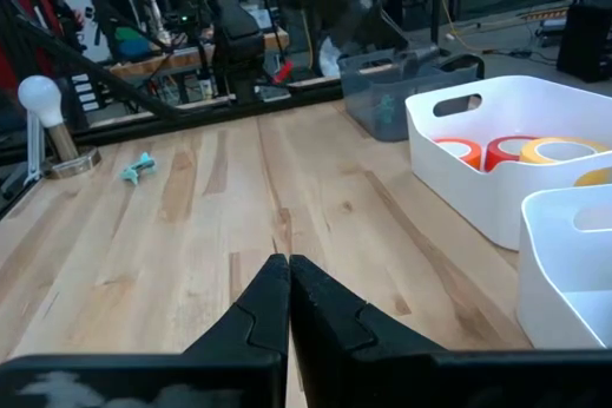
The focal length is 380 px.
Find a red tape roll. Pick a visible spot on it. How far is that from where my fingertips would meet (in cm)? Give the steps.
Where the fingertips would meet: at (297, 278), depth ≈ 10.9 cm
Red tape roll: at (502, 151), depth ≈ 38.2 cm
Forward = object depth - fingertip depth = 38.2 - 10.9 = 27.3 cm
Right of the fingertips ≈ 23.3 cm
Down from the fingertips ≈ -8.1 cm
Total distance = √(forward² + right² + down²) = √(27.3² + 23.3² + (-8.1)²) = 36.8 cm
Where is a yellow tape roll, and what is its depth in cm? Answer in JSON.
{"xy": [552, 149], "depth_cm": 33.0}
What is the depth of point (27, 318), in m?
0.33
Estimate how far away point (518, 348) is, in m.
0.23
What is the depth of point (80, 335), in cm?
30.7
